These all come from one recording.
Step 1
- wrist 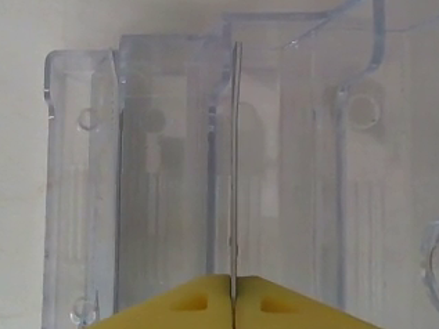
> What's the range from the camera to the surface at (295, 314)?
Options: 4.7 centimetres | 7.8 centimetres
7.8 centimetres
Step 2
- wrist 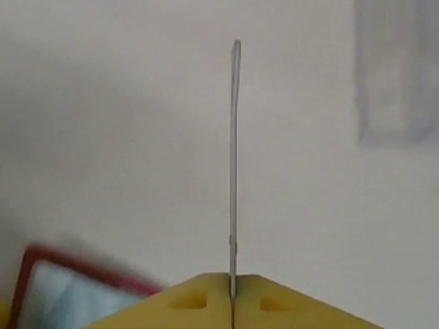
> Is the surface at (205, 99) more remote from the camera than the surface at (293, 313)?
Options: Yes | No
Yes
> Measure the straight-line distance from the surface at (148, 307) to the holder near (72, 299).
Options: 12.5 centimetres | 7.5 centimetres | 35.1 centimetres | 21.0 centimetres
21.0 centimetres
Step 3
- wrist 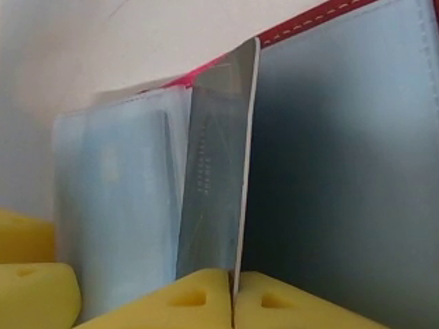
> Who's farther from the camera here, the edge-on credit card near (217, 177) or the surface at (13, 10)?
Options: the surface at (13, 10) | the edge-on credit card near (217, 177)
the surface at (13, 10)
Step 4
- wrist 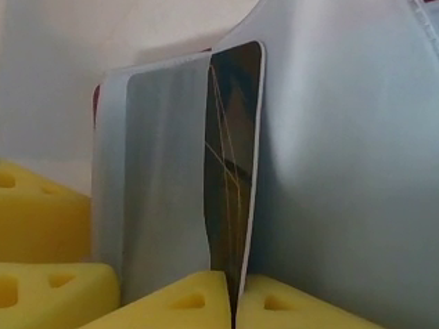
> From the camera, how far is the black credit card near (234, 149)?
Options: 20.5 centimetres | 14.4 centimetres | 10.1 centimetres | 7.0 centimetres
10.1 centimetres
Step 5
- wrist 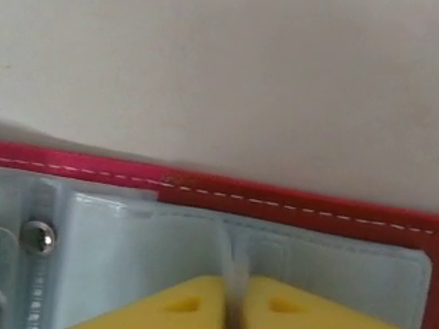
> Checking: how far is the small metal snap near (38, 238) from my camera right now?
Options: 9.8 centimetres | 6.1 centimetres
9.8 centimetres
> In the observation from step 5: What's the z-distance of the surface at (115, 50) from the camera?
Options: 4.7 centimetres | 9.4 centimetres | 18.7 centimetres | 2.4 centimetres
9.4 centimetres
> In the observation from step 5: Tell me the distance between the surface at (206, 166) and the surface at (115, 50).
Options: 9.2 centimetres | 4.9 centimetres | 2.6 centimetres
2.6 centimetres
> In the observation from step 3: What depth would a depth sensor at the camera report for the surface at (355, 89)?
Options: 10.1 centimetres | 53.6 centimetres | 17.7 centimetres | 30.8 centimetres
10.1 centimetres
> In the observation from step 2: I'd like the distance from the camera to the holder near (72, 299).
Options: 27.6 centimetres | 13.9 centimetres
27.6 centimetres
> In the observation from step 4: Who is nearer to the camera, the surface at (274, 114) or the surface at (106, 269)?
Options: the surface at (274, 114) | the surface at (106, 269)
the surface at (274, 114)
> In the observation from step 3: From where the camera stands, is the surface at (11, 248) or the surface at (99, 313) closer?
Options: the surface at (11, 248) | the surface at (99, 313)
the surface at (99, 313)
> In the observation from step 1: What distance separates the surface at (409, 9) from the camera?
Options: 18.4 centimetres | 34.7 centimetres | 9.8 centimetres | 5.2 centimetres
18.4 centimetres
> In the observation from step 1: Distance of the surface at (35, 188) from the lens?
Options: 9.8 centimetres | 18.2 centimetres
18.2 centimetres
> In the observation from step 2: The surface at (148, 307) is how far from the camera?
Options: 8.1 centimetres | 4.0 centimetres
8.1 centimetres
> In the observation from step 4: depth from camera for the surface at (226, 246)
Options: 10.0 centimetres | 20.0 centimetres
10.0 centimetres
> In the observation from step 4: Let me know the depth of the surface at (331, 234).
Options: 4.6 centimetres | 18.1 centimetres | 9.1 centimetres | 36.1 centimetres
9.1 centimetres
